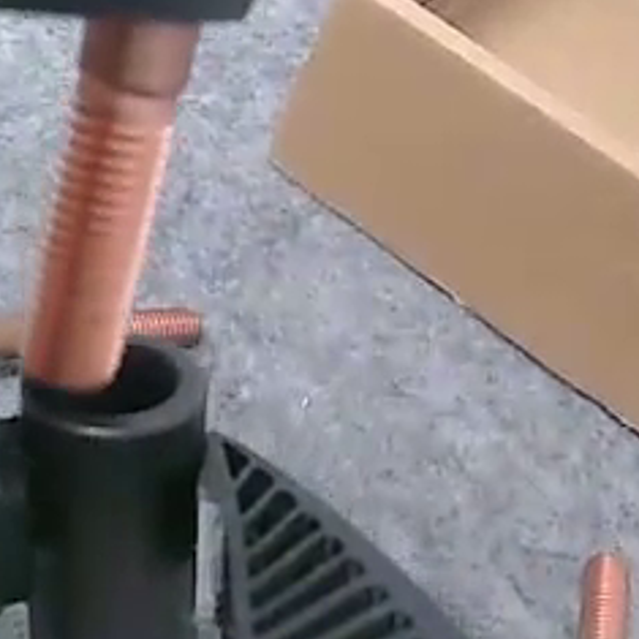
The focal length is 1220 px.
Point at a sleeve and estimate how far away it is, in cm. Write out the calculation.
Pixel: (110, 542)
Edge pixels: (31, 523), (197, 523)
Span in the image = 197 − 31 = 166 px
Real span ≈ 1.7 cm
Depth = focal length × real span ÷ span in the image = 1220 × 1.7 ÷ 166 = 12.5 cm
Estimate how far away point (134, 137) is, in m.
0.111
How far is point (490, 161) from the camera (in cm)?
29.9
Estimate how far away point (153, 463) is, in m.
0.119
